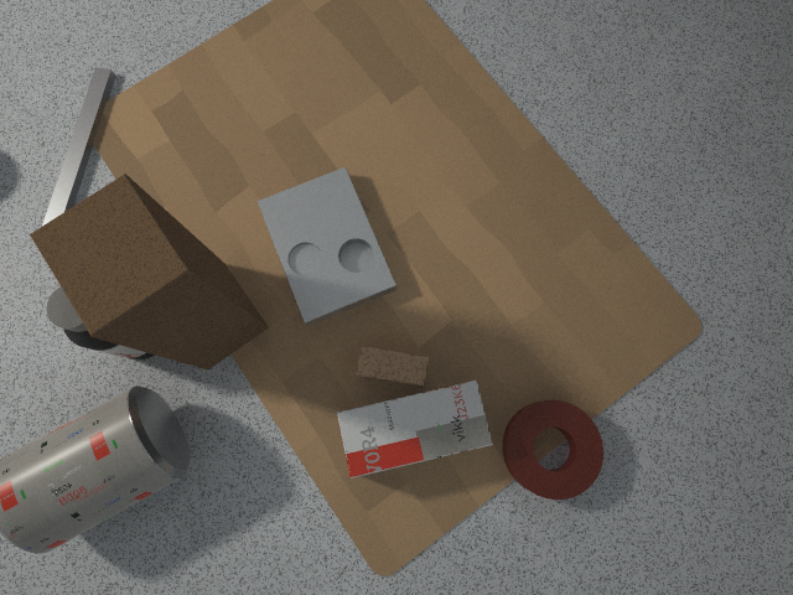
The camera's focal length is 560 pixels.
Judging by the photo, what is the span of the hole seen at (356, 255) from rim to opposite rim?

2.9 cm

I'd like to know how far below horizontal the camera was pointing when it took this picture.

77°

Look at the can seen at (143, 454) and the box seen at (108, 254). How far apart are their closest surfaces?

3.6 cm

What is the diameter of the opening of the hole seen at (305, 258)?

2.8 cm

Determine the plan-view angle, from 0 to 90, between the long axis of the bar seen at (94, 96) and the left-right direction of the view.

80°

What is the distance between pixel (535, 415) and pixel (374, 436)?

12.2 cm

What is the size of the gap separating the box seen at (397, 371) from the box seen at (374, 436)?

0.5 cm

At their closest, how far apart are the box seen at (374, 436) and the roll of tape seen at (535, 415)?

1.3 cm

